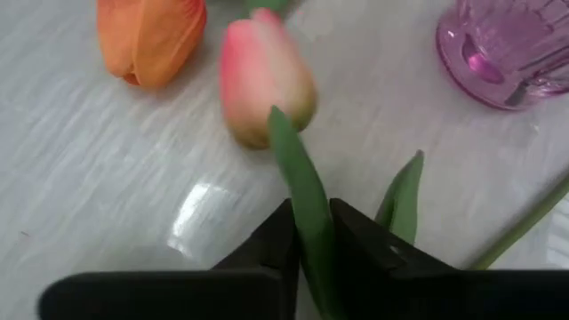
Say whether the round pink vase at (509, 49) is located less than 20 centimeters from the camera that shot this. Yes.
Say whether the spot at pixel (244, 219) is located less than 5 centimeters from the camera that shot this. No.
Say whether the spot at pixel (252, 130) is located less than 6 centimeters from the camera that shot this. No.
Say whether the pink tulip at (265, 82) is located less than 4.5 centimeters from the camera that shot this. No.
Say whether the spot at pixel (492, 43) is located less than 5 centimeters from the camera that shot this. No.
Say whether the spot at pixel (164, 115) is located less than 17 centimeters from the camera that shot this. Yes.
